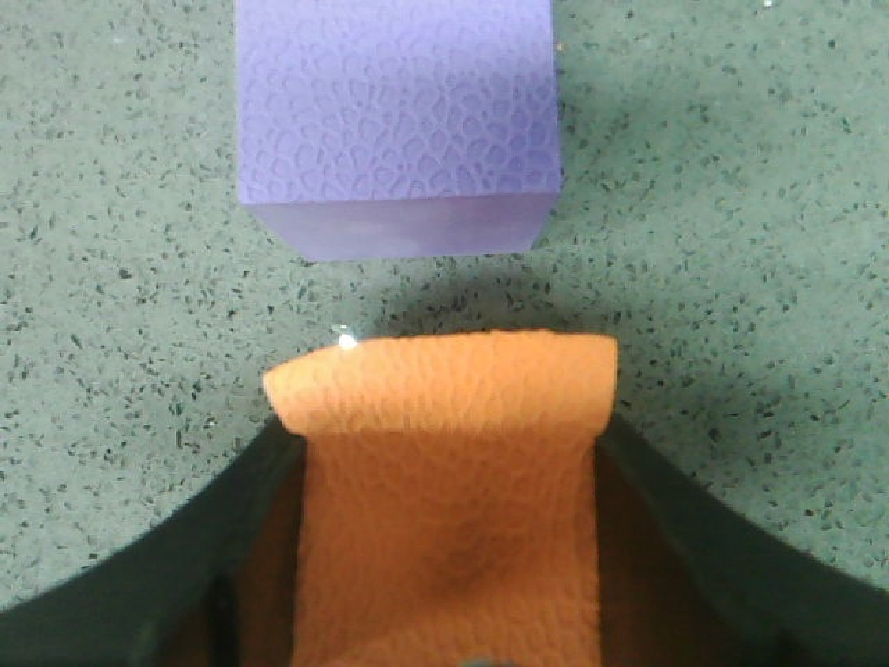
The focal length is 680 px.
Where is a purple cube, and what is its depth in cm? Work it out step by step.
Position in the image: (399, 118)
Edges: (239, 129), (557, 129)
Size in pixels = 557 - 239 = 318 px
True size ≈ 5.9 cm
Distance from the camera = focal length · true size / size in pixels = 680 · 5.9 / 318 = 12.6 cm
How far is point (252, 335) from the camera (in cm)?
18.2
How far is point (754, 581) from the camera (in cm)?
6.9
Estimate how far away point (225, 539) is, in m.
0.077
